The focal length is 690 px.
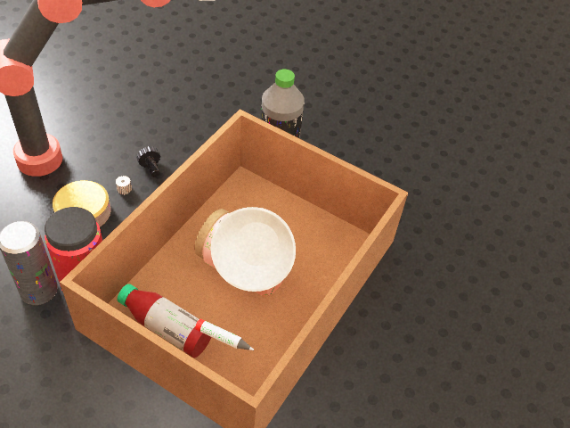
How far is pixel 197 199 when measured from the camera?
1.09 meters

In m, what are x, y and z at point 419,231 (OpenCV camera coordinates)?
(0.218, 0.028, 1.123)

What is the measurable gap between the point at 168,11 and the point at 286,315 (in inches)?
30.21

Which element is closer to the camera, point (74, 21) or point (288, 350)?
point (288, 350)

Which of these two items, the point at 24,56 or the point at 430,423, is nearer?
the point at 430,423

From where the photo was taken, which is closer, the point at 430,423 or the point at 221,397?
the point at 221,397

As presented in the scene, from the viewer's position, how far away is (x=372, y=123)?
127.7 centimetres

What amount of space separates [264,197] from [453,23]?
0.65m

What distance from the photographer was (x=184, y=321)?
3.060 ft

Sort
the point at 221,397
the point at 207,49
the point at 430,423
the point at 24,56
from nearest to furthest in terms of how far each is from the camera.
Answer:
the point at 221,397 < the point at 430,423 < the point at 24,56 < the point at 207,49

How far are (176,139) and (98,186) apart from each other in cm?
18.5

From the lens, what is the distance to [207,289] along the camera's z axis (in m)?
1.02

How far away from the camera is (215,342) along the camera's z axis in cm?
96.9

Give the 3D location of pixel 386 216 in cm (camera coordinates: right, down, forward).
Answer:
(14.4, 0.3, 98.2)

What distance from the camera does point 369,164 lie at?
1.21 meters

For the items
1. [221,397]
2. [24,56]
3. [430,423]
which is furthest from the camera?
[24,56]

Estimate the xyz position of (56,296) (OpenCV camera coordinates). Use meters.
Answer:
(-0.331, 0.119, 1.002)

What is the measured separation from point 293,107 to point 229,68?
0.29 m

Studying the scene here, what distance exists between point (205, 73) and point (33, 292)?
0.57 m

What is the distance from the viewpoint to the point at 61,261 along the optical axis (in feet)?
3.01

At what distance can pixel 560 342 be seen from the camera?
3.310 feet

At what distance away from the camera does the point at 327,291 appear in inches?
40.75

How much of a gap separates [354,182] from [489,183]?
29.2 cm
